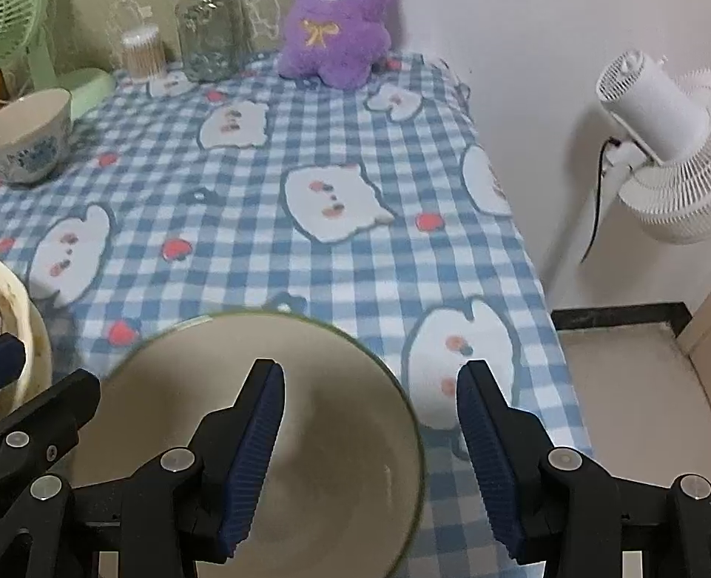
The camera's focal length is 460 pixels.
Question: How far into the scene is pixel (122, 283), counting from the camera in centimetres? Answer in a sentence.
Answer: I'd estimate 30.1 centimetres.

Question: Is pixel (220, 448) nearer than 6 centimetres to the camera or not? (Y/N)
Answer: N

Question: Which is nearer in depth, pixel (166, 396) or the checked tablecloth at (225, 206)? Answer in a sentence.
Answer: It looks like pixel (166, 396) is nearer.

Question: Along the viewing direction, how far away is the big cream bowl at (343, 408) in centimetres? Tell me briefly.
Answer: Roughly 16.2 centimetres from the viewpoint.

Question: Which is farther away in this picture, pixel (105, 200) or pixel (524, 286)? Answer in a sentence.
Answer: Pixel (105, 200) is further.

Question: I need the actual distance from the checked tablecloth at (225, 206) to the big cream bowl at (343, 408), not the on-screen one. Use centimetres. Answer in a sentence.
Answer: They're about 24.5 centimetres apart.

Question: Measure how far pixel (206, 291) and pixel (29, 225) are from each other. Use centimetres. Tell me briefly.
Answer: Straight line: 21.4 centimetres.

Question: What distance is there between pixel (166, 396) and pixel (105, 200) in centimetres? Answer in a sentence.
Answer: The distance is about 27.5 centimetres.

